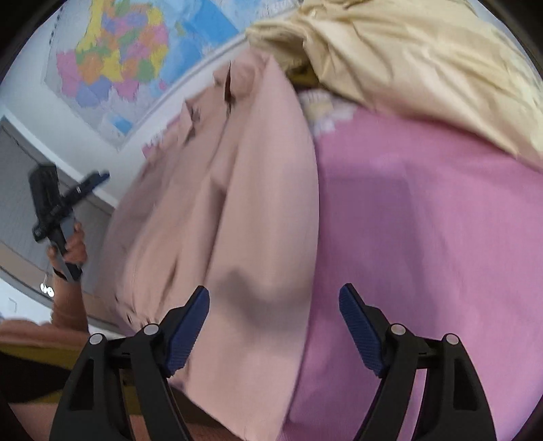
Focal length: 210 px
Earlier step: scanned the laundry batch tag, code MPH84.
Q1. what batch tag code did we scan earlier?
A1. The batch tag code was MPH84.

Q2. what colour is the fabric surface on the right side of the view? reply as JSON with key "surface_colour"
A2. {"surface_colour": "pinkish purple"}

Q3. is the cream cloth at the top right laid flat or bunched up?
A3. It's bunched up in loose folds.

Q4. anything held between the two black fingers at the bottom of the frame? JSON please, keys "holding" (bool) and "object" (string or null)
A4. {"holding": false, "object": null}

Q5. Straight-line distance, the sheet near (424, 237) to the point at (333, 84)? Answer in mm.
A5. around 207mm

